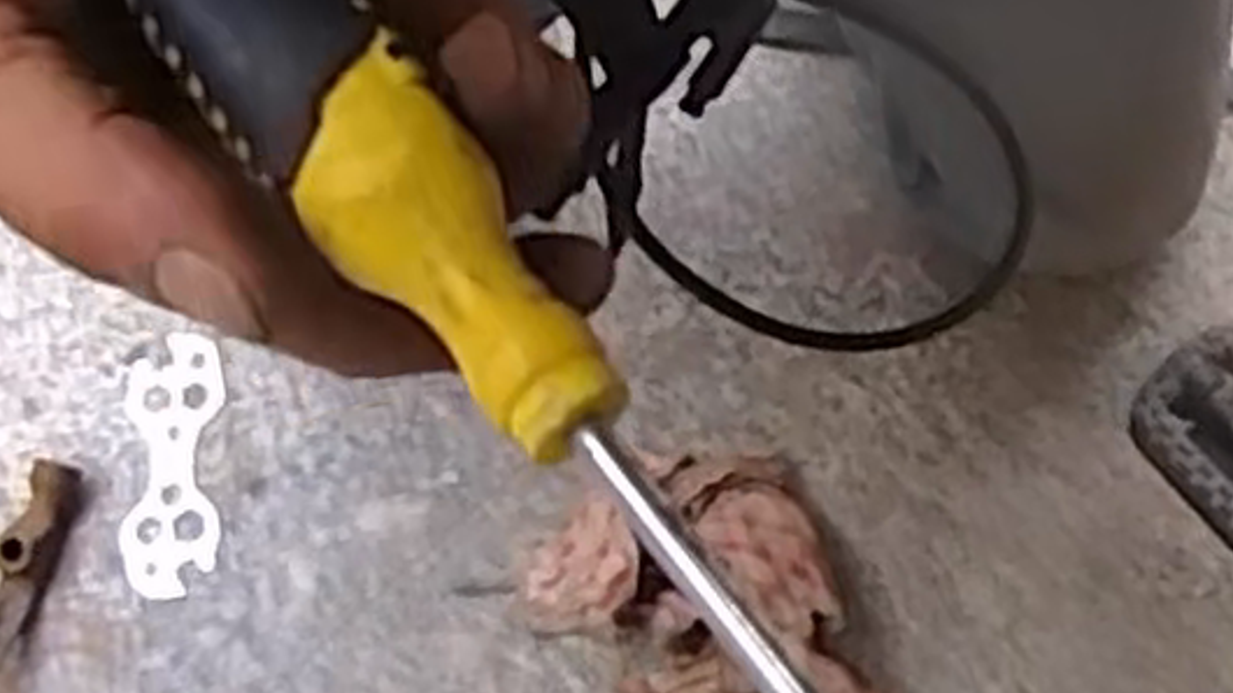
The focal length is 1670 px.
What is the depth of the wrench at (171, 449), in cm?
83.3
